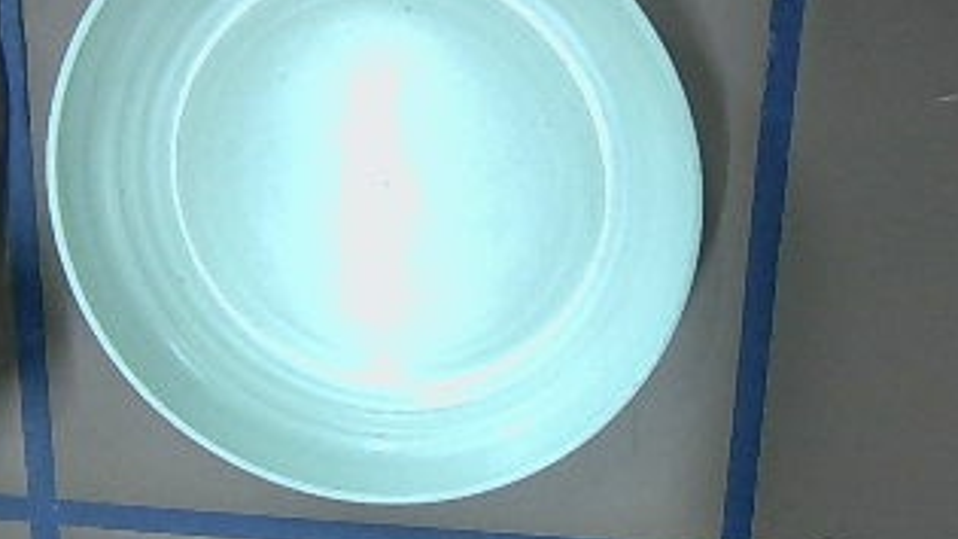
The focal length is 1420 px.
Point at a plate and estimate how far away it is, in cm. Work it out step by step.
Pixel: (372, 156)
Edge pixels: (47, 182), (701, 182)
Span in pixels = 701 - 47 = 654 px
Real span ~ 19.5 cm
Depth = focal length * real span / span in pixels = 1420 * 19.5 / 654 = 42.3 cm
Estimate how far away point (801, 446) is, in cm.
46.7
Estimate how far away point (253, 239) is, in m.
0.446
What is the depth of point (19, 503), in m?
0.488
